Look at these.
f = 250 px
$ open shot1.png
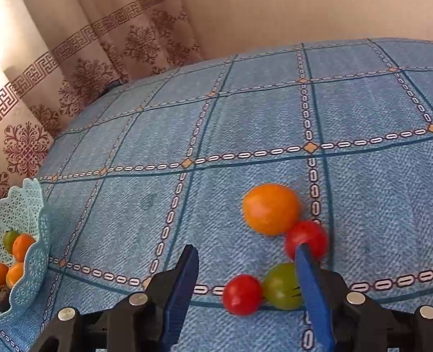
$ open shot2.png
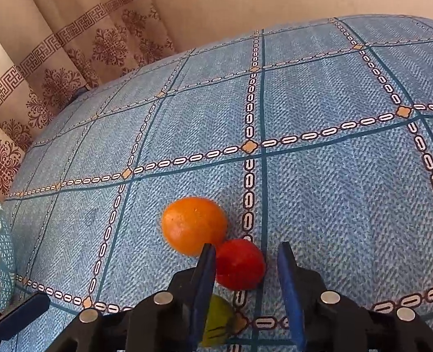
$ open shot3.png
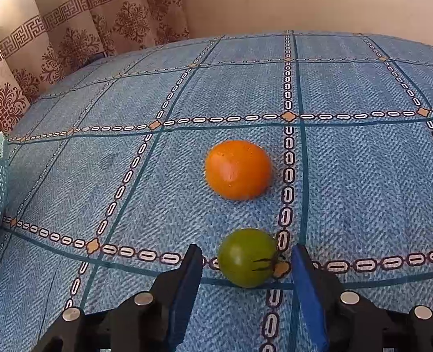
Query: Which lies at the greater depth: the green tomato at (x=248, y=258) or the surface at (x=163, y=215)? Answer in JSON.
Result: {"result": "surface at (x=163, y=215)"}
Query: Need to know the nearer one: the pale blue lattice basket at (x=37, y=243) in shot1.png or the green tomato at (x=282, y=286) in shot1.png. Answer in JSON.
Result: {"result": "green tomato"}
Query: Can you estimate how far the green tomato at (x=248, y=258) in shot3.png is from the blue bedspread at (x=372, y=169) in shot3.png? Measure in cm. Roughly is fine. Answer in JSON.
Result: {"result_cm": 11}
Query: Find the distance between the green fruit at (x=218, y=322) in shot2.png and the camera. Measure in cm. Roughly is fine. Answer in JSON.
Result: {"result_cm": 11}
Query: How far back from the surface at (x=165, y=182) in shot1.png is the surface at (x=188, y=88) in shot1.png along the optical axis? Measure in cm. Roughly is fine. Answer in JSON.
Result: {"result_cm": 13}
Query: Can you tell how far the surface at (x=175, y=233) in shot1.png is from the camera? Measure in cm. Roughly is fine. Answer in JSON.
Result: {"result_cm": 21}
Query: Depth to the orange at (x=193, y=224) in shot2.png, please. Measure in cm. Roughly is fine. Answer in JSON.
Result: {"result_cm": 14}
